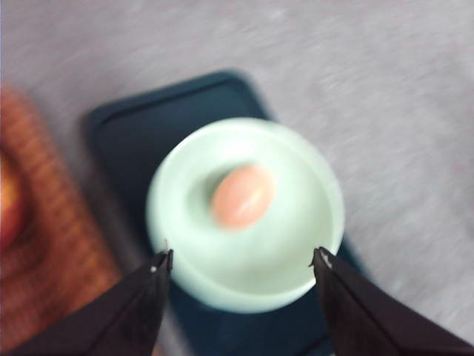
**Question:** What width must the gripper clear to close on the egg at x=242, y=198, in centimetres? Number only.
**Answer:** 6.2

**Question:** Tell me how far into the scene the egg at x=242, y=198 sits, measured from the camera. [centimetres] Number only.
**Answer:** 28.2

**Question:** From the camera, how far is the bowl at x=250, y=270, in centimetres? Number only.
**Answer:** 26.6

